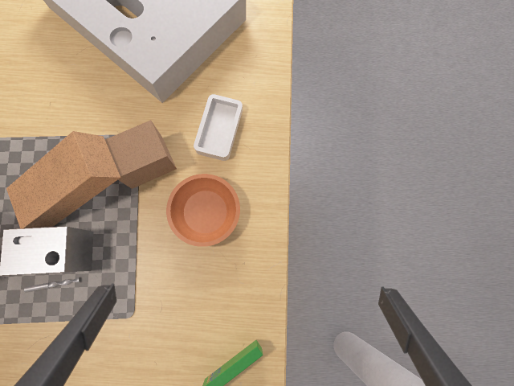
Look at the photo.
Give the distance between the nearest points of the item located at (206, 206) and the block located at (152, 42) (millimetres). 111
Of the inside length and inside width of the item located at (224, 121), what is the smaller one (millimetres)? 33
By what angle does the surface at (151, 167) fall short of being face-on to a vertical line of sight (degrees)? 89
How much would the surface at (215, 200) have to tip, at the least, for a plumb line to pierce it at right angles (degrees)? 0
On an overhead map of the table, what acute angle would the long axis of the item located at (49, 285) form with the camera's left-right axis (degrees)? 11
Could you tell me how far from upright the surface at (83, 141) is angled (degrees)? 28
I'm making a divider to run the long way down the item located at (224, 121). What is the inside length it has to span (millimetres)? 65
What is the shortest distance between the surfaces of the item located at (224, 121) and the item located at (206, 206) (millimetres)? 27
